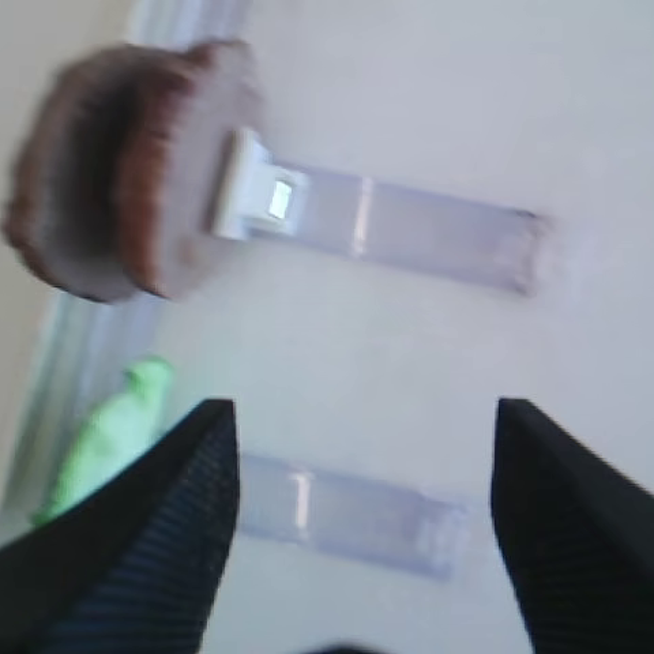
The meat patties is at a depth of 190 mm.
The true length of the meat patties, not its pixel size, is 85 mm.
